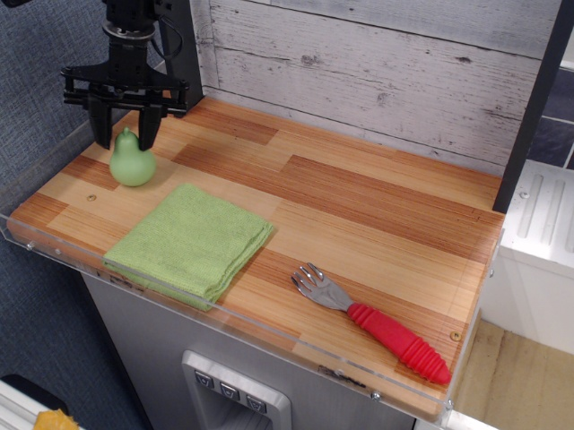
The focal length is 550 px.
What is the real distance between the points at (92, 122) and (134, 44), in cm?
7.9
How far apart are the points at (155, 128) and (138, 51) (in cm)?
7.1
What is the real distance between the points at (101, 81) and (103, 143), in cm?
5.9
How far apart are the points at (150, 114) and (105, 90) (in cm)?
4.3
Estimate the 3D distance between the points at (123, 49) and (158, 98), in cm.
5.3
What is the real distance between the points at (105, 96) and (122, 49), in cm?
5.0
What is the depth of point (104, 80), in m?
0.44
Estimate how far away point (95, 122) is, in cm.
45.9
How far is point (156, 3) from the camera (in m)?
0.40
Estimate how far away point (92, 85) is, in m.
0.45
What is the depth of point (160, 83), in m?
0.46
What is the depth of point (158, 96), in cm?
46.3
